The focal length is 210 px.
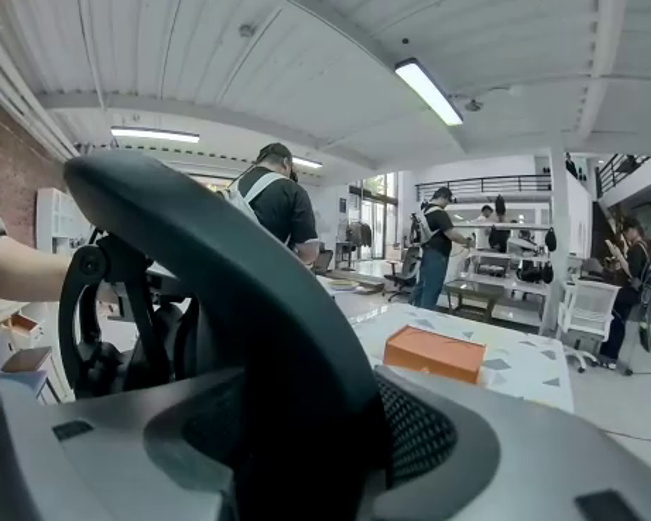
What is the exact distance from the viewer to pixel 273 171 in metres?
0.980

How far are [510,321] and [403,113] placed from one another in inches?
127.86

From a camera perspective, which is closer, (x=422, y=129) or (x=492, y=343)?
(x=492, y=343)

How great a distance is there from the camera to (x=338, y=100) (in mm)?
2362

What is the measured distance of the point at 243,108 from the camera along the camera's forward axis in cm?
242.5

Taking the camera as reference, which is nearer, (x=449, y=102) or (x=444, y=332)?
(x=444, y=332)

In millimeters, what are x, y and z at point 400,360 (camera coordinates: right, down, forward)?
(202, 270, 523)

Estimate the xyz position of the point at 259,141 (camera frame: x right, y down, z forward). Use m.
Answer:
(-1.227, -2.211, 3.573)

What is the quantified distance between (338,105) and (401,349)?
9.832 feet

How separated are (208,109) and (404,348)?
3355 mm

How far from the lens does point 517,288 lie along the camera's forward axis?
2427 mm

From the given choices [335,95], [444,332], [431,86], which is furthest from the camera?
[335,95]

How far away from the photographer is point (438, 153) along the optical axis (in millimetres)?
3557

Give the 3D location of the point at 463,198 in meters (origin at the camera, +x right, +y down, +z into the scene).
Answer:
(2.331, -1.058, 3.159)

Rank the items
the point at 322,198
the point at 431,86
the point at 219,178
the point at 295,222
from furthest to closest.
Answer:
the point at 322,198, the point at 219,178, the point at 431,86, the point at 295,222

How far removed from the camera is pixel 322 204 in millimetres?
5460

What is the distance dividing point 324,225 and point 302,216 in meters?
4.729

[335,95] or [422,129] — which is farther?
[422,129]

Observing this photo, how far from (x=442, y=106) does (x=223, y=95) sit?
2.485 meters

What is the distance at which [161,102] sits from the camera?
1.886 metres

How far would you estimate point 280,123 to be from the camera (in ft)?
9.614

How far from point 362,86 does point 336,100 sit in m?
0.420

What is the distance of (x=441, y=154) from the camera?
353.2 cm
